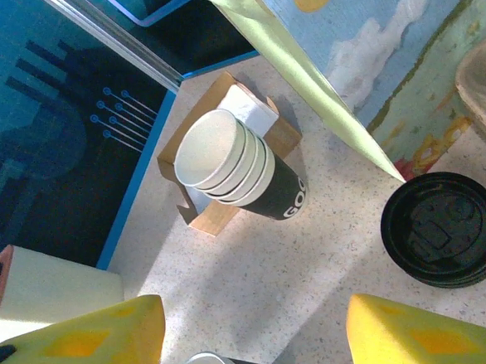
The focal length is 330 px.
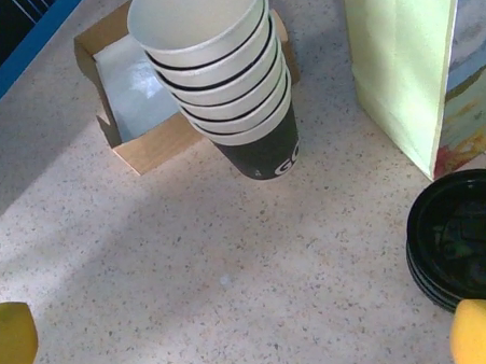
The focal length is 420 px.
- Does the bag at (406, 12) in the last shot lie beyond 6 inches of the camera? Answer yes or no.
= yes
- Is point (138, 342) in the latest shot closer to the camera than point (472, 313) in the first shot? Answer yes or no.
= no
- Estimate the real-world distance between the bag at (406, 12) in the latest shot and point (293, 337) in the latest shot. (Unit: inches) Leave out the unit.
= 9.8
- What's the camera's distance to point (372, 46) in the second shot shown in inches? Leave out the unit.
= 12.1
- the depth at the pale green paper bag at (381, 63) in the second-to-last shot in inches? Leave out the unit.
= 9.2
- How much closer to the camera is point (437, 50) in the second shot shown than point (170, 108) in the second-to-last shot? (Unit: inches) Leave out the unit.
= 24.1
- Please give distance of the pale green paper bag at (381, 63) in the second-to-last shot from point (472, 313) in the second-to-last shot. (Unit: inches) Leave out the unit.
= 8.6
